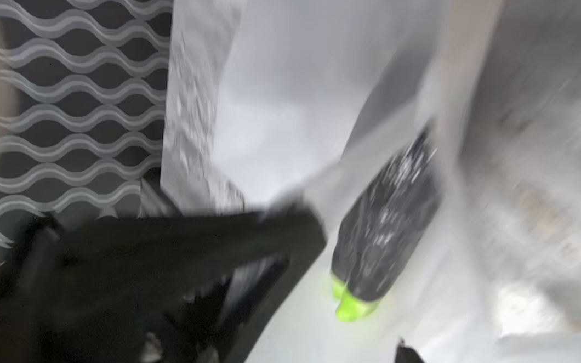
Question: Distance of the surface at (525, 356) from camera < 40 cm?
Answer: Yep.

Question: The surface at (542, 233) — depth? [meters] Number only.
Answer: 0.193

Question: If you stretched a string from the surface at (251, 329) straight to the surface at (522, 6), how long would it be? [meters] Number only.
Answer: 0.204

